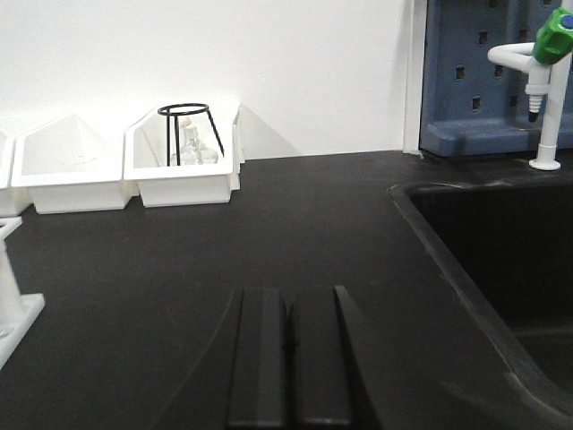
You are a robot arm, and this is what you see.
In terms of distance to the camera, between pixel (500, 357) and pixel (277, 19) the larger belongs to pixel (277, 19).
In this image, the depth of pixel (209, 61) is roughly 81.2 cm.
Along the camera's viewing axis, pixel (544, 122) is 72.3 cm out.
Comparing pixel (290, 29) and pixel (183, 226), the smaller distance from the camera belongs to pixel (183, 226).
